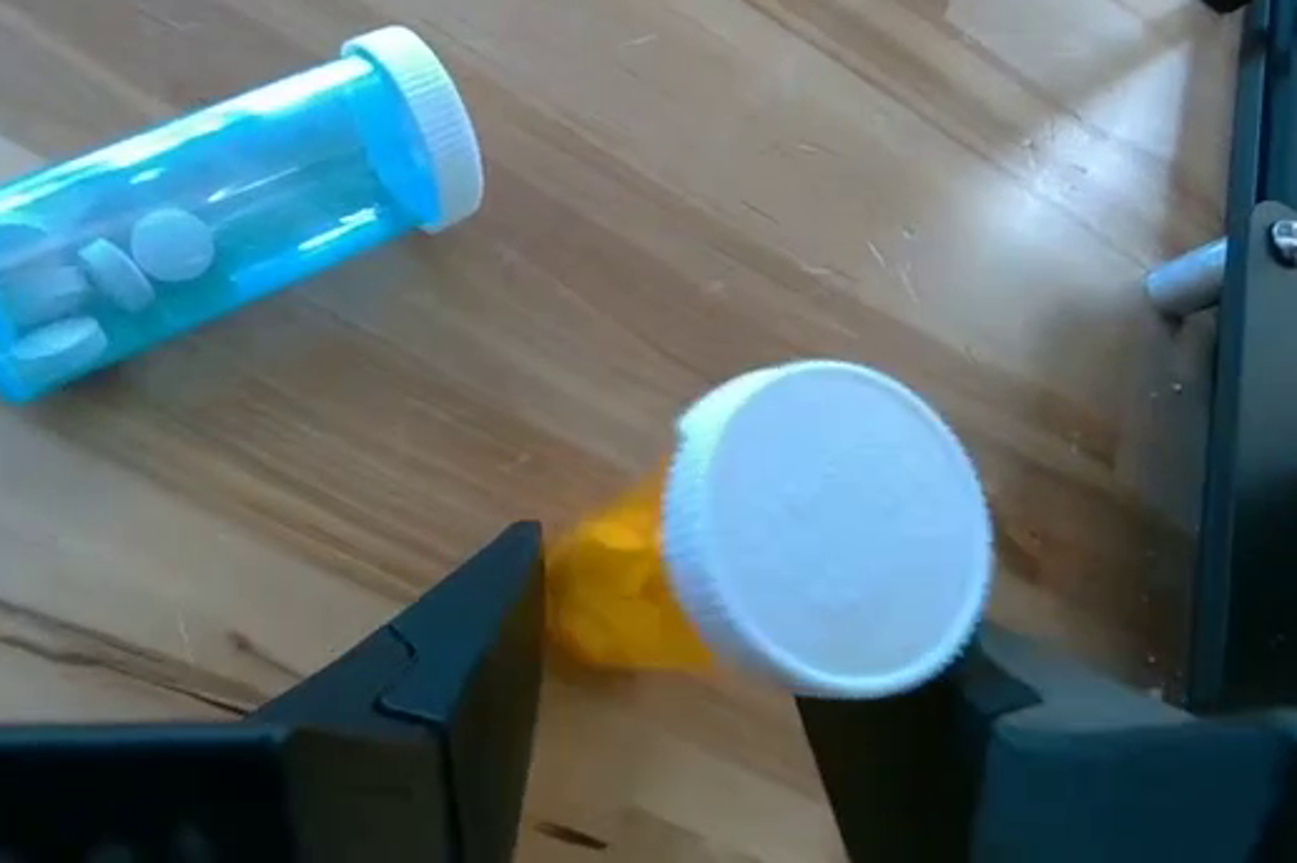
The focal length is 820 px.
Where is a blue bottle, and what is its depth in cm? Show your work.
Pixel: (91, 259)
Edges: (158, 126), (232, 307)
Size in the image = √((232 − 158)² + (307 − 126)²) = 196 px
True size ≈ 2.3 cm
Distance = focal length × true size / size in the image = 820 × 2.3 / 196 = 9.6 cm
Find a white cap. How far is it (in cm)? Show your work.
Pixel: (826, 528)
Edges: (827, 362), (827, 696)
Size in the image = 696 − 362 = 334 px
True size ≈ 2.3 cm
Distance = focal length × true size / size in the image = 820 × 2.3 / 334 = 5.6 cm
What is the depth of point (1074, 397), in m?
0.166
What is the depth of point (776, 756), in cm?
12.2
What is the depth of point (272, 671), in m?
0.102
